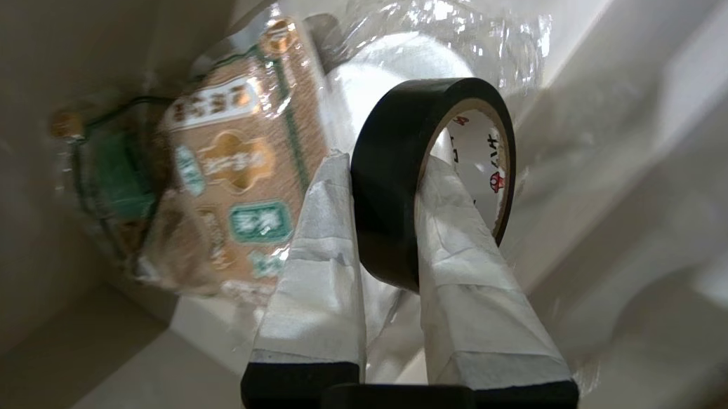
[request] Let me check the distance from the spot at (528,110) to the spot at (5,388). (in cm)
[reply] 48.6 centimeters
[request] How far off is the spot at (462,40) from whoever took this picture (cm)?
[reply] 30.4 centimeters
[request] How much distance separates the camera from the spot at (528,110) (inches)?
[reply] 11.9 inches
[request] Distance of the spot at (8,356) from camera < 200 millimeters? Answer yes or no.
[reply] no
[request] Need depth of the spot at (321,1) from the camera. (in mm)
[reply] 329 millimeters
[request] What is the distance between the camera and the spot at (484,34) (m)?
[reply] 0.299 meters
